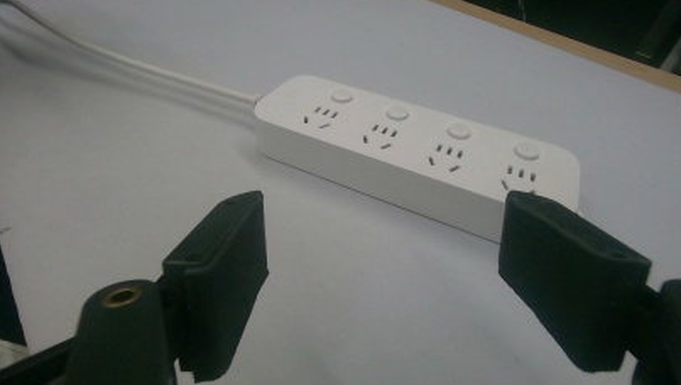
Who is nearer to the camera, the spot at pixel (473, 103) or the power strip near (414, 154)?
=> The power strip near (414, 154), I think.
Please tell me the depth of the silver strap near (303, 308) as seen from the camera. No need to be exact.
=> I can't tell, because I don't see any silver strap.
